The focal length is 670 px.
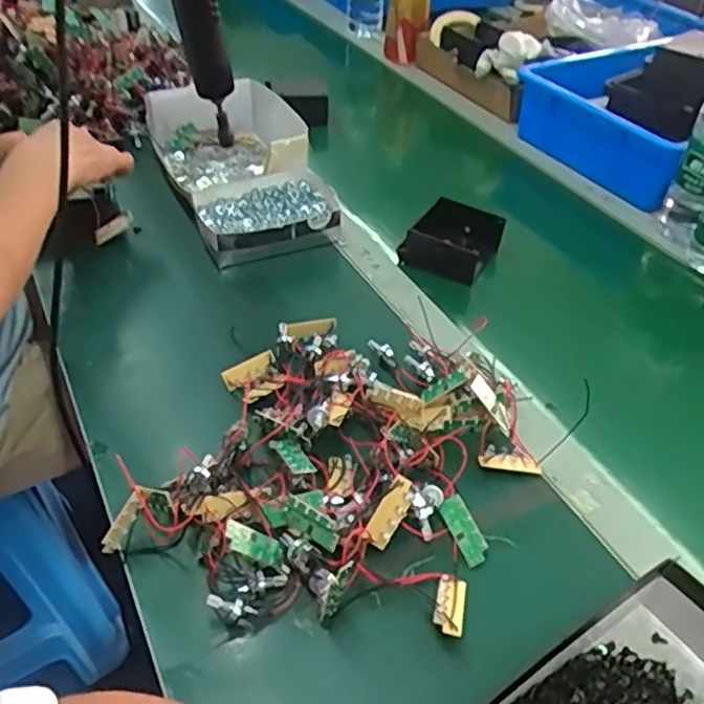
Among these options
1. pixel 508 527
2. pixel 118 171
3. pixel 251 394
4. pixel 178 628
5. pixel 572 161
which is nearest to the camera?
pixel 178 628

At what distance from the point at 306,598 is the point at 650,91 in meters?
0.89

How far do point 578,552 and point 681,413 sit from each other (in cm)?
46.2

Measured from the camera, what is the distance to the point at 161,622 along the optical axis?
417mm

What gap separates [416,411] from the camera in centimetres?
49.5

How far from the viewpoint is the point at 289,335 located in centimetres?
59.8

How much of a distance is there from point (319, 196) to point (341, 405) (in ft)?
1.09

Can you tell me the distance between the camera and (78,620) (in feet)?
3.38

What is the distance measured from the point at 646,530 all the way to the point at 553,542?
0.232 ft

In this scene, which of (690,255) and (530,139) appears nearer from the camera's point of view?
(690,255)

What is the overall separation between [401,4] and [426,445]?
881 mm

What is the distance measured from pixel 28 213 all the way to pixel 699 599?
54.8 centimetres

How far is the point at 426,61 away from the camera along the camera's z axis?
45.08 inches

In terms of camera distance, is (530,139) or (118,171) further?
(530,139)

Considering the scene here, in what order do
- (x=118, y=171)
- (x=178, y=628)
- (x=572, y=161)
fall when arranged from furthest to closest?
(x=572, y=161) > (x=118, y=171) > (x=178, y=628)

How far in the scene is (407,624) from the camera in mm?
415

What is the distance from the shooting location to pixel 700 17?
114.9 centimetres

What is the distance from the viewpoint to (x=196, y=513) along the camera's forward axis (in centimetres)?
43.8

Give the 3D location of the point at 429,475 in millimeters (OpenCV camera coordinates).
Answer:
(58, 92, 499)

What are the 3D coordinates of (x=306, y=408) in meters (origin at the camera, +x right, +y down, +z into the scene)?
(-0.035, 0.043, 0.507)

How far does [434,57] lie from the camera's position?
1125 mm

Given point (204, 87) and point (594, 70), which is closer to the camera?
point (204, 87)

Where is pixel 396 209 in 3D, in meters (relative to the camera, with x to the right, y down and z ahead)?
(0.091, -0.294, 1.367)
